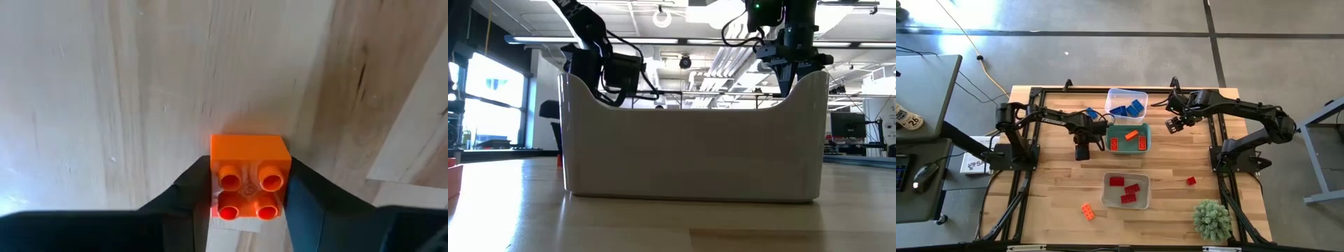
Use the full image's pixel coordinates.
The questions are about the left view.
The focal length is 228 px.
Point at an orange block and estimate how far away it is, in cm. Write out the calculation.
Location: (250, 178)
Edges: (250, 135), (250, 218)
Apparent size = 218 - 135 = 83 px
Actual size ≈ 3.5 cm
Distance from the camera = focal length × actual size / apparent size = 228 × 3.5 / 83 = 9.6 cm
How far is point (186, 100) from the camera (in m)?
0.096
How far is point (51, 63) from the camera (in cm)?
8.9
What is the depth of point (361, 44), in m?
0.084
